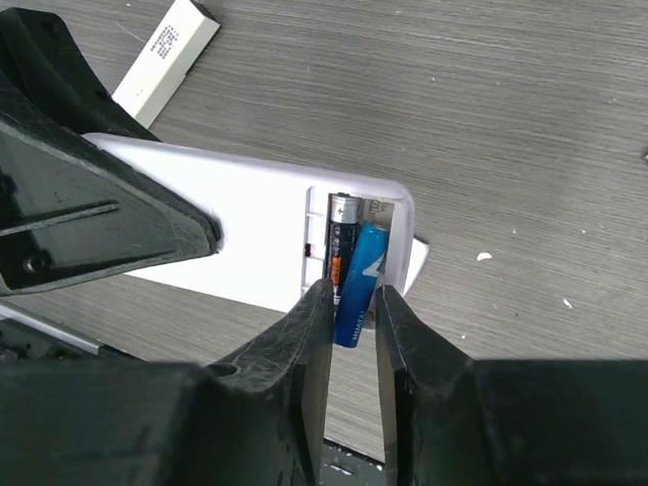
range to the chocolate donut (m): not found
